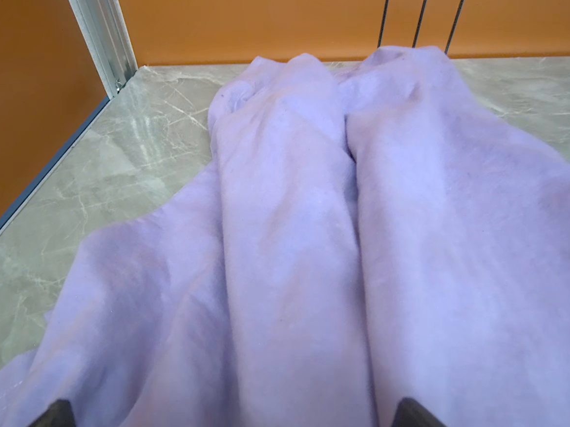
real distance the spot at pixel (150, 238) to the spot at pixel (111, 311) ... 0.073 m
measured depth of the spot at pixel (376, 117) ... 0.237 m
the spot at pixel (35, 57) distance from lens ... 0.318 m
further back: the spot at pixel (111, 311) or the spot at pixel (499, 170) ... the spot at pixel (499, 170)
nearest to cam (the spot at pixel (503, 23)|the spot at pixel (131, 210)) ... the spot at pixel (131, 210)
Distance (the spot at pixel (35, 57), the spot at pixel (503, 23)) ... 0.492 m
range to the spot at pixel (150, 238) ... 0.211 m
